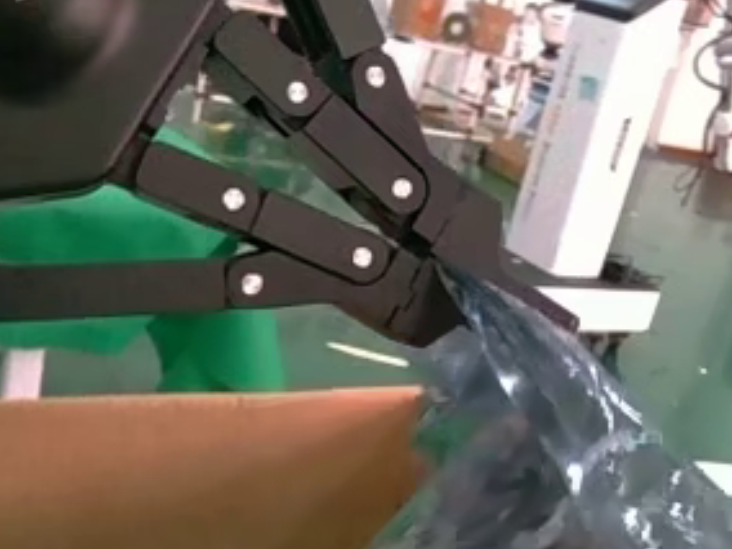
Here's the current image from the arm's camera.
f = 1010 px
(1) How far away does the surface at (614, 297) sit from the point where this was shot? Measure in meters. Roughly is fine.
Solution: 3.23 meters
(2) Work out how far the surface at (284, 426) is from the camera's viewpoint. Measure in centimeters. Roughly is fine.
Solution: 51 centimeters
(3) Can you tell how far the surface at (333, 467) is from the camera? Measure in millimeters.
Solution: 532 millimeters
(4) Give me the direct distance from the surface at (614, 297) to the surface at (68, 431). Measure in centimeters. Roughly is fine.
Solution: 292 centimeters
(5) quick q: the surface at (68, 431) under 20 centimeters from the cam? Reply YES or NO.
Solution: NO
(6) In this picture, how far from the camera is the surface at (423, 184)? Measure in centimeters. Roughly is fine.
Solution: 20 centimeters
